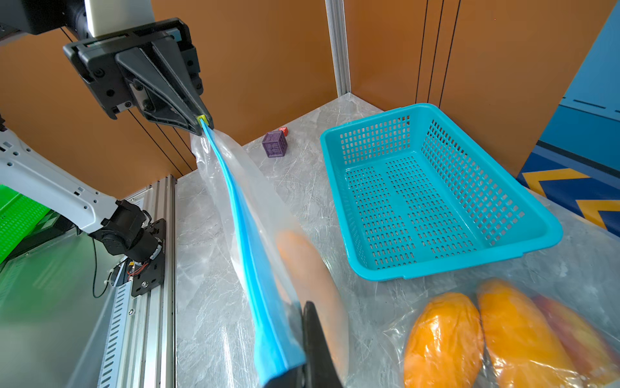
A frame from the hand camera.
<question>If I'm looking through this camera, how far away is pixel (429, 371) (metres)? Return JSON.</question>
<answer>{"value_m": 0.241}</answer>
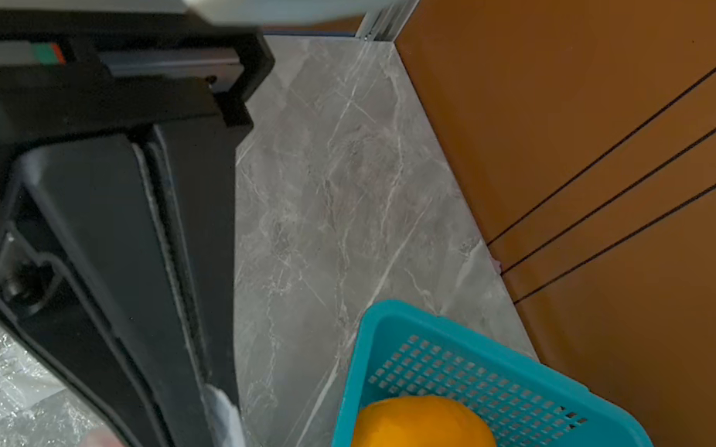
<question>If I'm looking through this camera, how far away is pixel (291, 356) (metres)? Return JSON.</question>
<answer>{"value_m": 0.483}</answer>
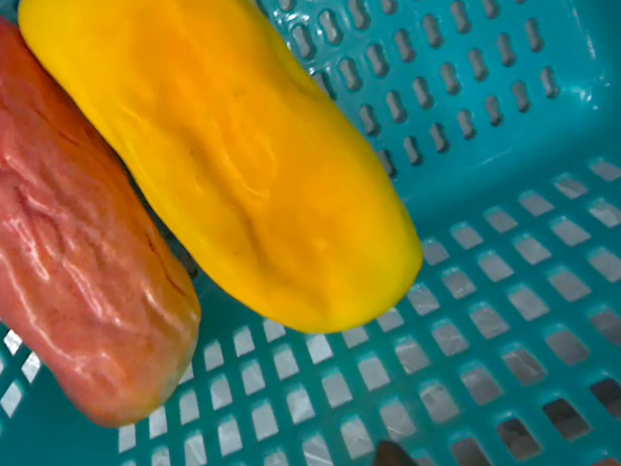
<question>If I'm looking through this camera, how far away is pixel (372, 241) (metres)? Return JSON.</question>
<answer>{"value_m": 0.142}</answer>
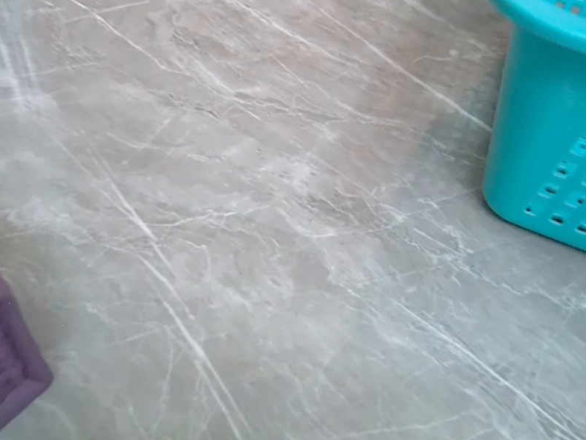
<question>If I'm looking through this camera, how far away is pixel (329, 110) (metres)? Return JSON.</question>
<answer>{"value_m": 0.289}</answer>
